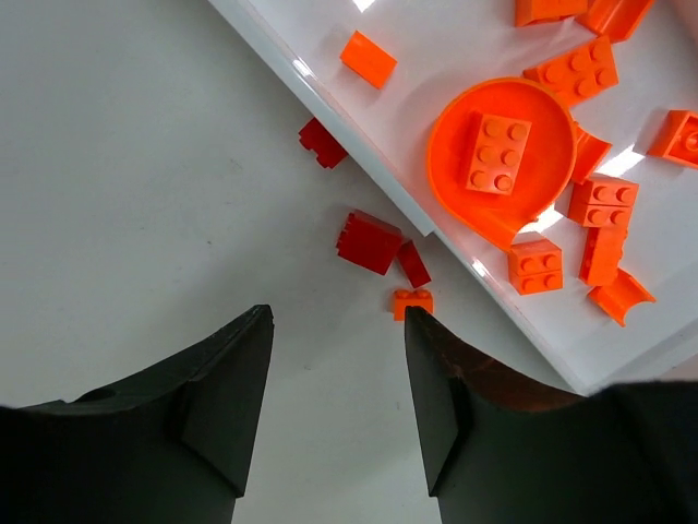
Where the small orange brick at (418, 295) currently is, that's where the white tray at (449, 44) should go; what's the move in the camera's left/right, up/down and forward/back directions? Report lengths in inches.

Left 0.2 in, down 3.4 in, forward 1.3 in.

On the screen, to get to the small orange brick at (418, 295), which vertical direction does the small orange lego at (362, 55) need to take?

Down.

